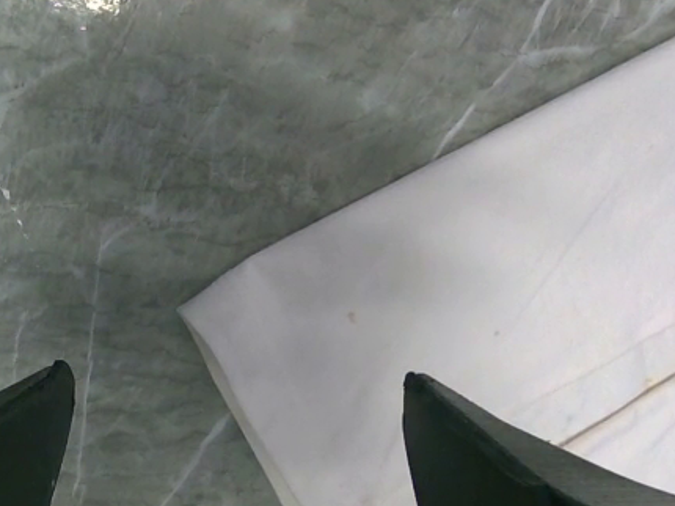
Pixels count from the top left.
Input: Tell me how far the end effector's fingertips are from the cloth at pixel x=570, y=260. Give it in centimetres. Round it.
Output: 16 cm
